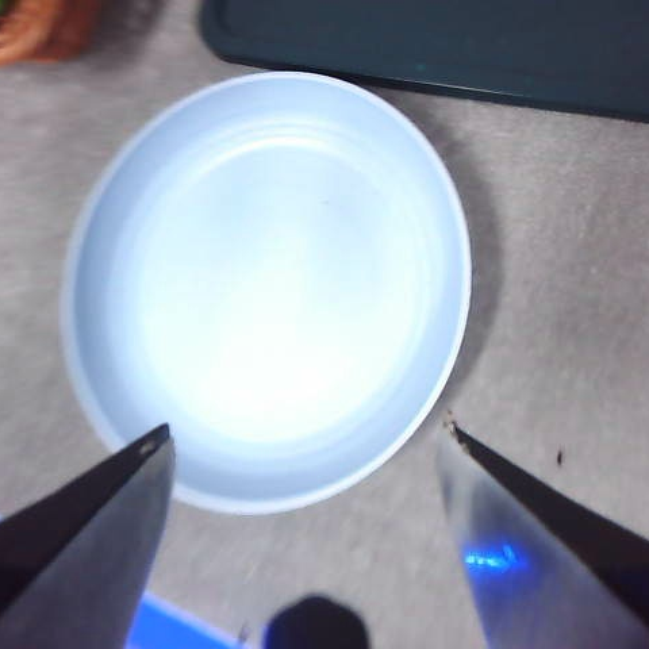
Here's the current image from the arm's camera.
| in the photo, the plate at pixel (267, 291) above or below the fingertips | Above |
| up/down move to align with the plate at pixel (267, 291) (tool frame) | Down: 0.9 in |
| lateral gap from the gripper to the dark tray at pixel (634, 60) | Right: 5.5 in |
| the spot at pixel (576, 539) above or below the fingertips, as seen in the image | Below |
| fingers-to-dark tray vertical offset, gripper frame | Up: 3.2 in |
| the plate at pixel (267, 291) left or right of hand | Left |
